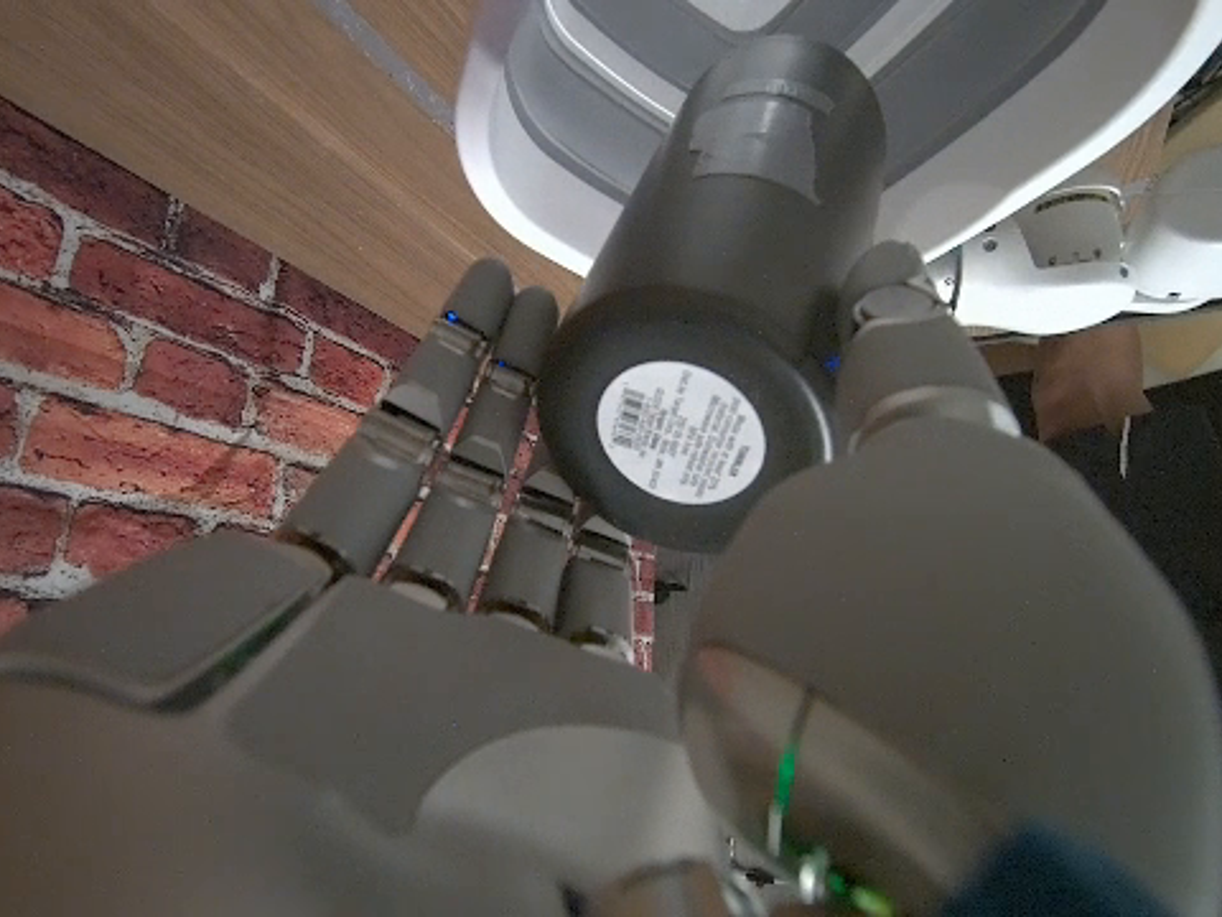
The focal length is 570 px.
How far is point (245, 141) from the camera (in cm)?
46.6
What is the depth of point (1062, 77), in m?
0.23
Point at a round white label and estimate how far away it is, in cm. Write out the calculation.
Location: (678, 424)
Edges: (659, 497), (702, 369)
Size in the image = √((702 − 659)² + (497 − 369)²) = 135 px
Physical size ≈ 2.7 cm
Distance from the camera = focal length × physical size ÷ size in the image = 570 × 2.7 ÷ 135 = 11.4 cm
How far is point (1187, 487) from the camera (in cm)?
71.9
